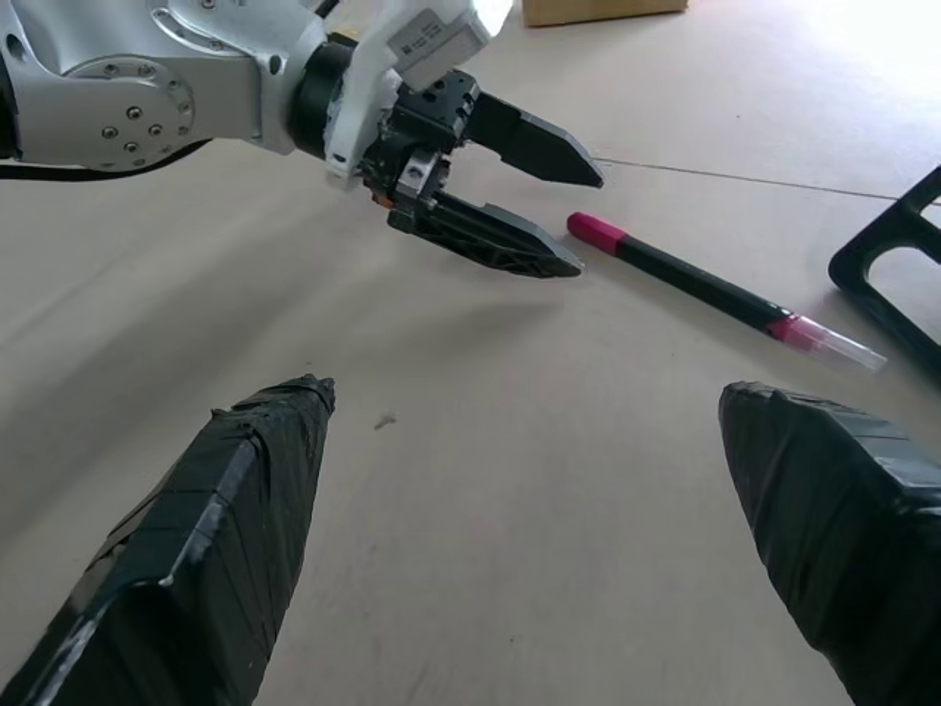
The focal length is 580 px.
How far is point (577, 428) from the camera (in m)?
0.21
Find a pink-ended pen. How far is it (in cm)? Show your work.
Location: (799, 331)
Endpoints: (570, 217), (877, 371)
Apparent span = sqrt((877 - 570)**2 + (371 - 217)**2) = 343 px
True span ~ 14.1 cm
Depth = focal length * true span / apparent span = 580 * 14.1 / 343 = 23.8 cm
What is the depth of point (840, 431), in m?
0.07
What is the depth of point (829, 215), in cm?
26.8
